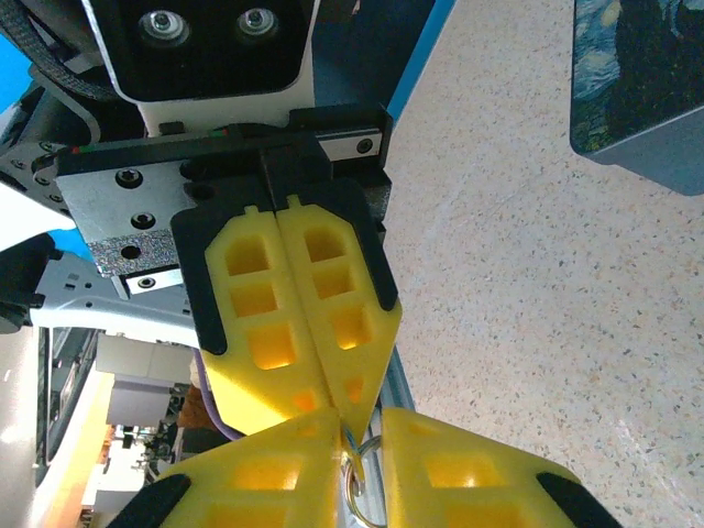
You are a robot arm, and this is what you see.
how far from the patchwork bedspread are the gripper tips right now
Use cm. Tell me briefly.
I can't spot any patchwork bedspread.
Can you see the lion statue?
No.
